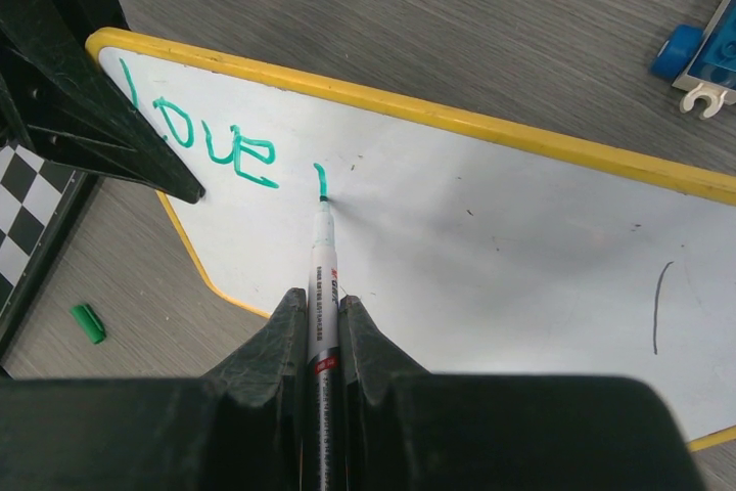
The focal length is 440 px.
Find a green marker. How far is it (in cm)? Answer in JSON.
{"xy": [91, 324], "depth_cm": 40.5}
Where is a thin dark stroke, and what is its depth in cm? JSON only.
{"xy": [672, 261], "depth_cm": 13.5}
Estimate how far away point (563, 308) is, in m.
0.177
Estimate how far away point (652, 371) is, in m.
0.182
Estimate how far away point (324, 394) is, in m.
0.102
